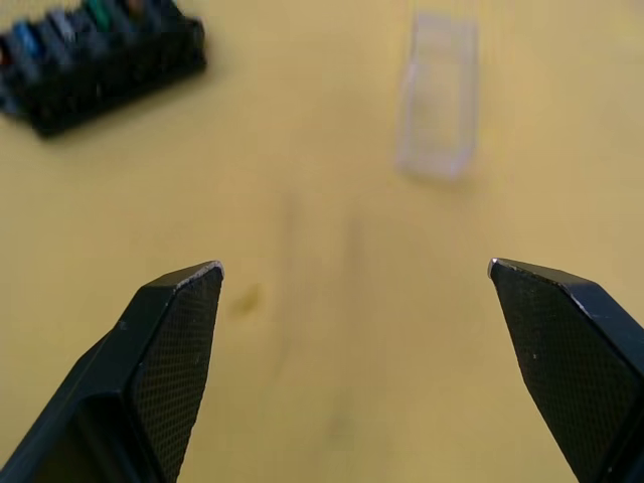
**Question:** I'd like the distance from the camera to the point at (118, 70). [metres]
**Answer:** 0.189

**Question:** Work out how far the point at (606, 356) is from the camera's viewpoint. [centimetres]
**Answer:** 6.1

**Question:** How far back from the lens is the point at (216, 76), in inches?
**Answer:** 8.4

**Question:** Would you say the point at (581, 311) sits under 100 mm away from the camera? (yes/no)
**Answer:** yes

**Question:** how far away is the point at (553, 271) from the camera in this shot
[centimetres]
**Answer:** 8.4

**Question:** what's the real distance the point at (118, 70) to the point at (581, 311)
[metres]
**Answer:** 0.211

